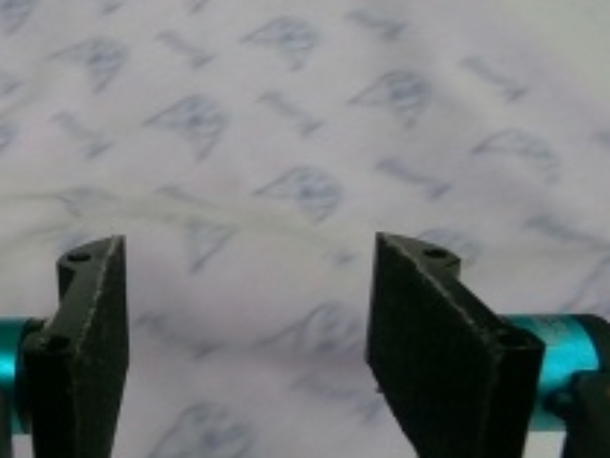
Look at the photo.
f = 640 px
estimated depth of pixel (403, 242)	11.4 centimetres
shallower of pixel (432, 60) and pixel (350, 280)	Pixel (350, 280)
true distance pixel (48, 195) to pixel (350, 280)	11.0 centimetres
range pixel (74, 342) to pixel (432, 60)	23.7 centimetres
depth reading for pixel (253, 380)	19.5 centimetres
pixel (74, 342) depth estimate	7.1 centimetres
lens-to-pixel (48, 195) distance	21.7 centimetres
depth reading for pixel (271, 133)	24.7 centimetres
